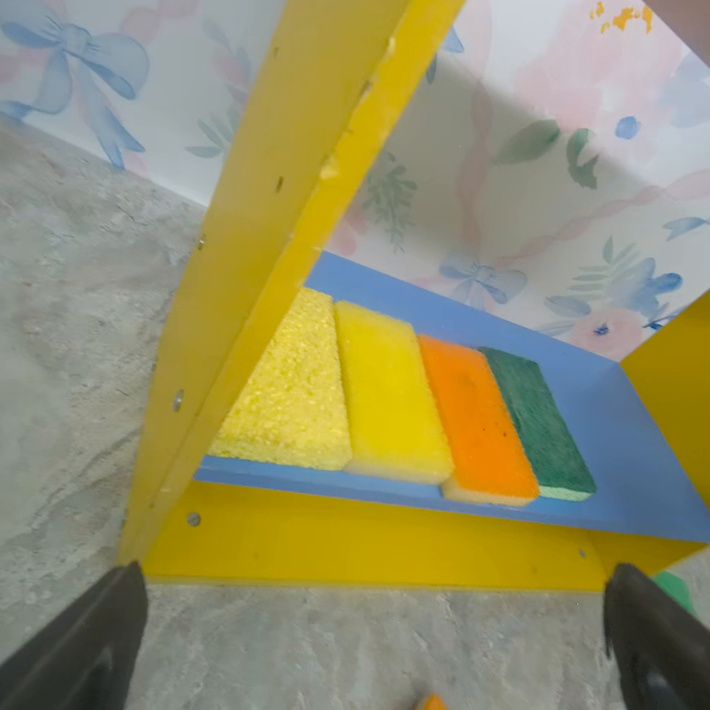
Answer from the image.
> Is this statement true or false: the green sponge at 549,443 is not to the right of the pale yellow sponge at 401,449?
false
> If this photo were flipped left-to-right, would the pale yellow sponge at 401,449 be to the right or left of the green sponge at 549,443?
right
